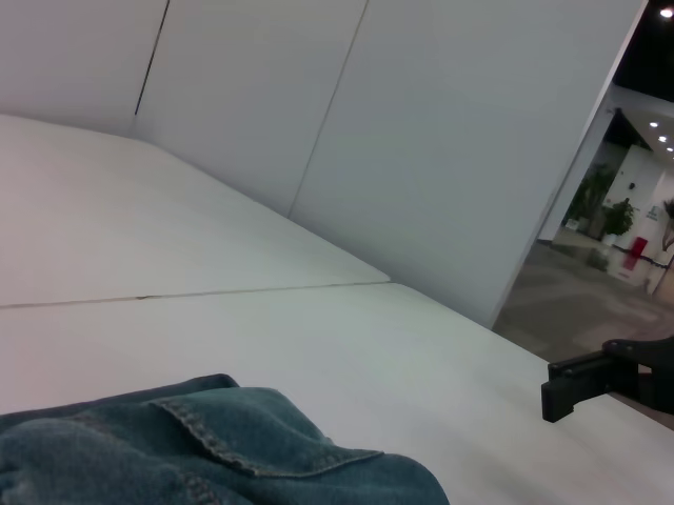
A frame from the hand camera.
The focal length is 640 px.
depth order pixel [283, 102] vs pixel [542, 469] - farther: pixel [283, 102]
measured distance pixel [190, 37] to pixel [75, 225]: 0.615 meters
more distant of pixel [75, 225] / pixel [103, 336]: pixel [75, 225]
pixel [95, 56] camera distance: 1.048 meters
